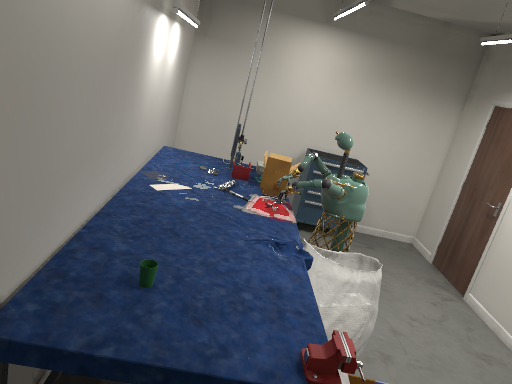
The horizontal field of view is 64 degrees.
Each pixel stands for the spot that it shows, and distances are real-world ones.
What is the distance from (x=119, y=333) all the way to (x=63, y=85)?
95.0 cm

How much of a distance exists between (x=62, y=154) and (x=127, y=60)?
2.870ft

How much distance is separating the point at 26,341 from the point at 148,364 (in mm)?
385

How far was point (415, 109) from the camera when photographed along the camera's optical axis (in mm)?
5116

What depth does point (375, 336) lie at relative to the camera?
3257 mm

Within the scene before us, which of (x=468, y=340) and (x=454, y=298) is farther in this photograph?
(x=454, y=298)

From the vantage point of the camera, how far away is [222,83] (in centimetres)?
496.5

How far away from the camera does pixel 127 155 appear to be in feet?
9.279

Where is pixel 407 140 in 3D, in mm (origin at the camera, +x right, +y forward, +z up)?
(1945, 5232, 661)

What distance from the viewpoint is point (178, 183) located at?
122.58 inches

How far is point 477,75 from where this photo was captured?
16.350 feet

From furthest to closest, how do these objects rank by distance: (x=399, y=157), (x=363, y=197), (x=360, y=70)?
(x=399, y=157) → (x=360, y=70) → (x=363, y=197)

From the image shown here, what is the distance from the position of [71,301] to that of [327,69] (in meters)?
4.219

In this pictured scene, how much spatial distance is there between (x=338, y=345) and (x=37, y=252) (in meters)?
1.238

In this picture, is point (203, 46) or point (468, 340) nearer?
point (468, 340)

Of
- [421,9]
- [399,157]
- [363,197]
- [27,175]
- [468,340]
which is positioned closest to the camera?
[27,175]

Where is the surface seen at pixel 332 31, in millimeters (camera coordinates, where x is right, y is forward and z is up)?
(904, 4818, 1897)

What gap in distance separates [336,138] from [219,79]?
2.414 meters

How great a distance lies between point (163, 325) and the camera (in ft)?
4.927

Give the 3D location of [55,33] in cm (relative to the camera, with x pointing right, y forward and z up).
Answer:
(-69.4, 141.2, 54.9)

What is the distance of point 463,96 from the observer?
5082 millimetres

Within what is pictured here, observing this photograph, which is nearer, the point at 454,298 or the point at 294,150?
the point at 454,298

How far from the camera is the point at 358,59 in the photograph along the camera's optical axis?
4920mm
